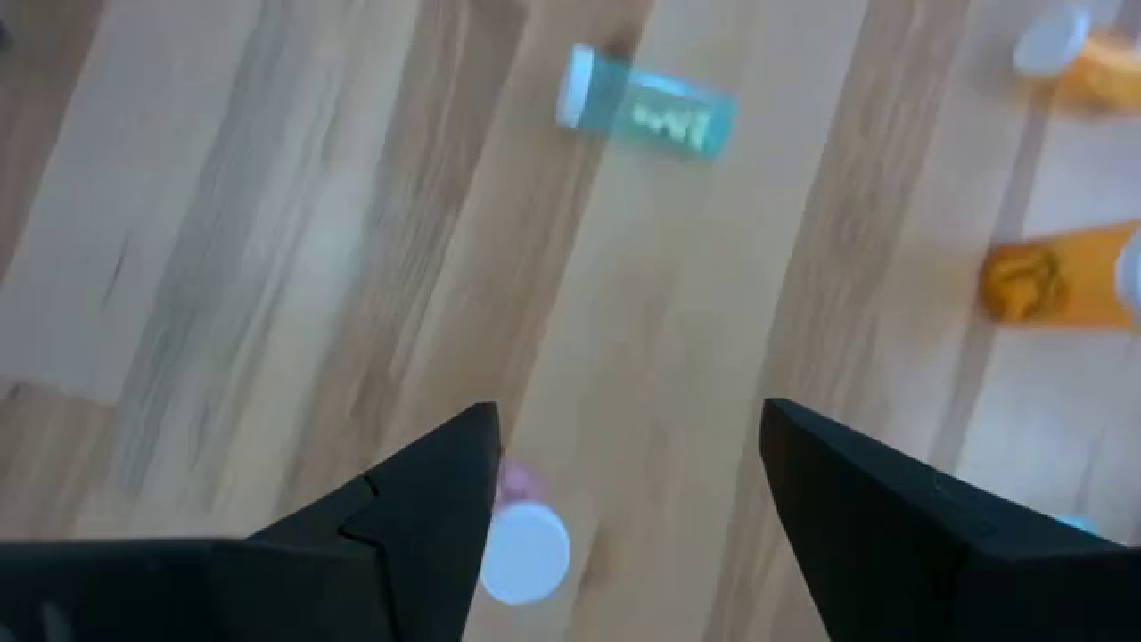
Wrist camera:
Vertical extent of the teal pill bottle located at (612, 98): 2 cm.
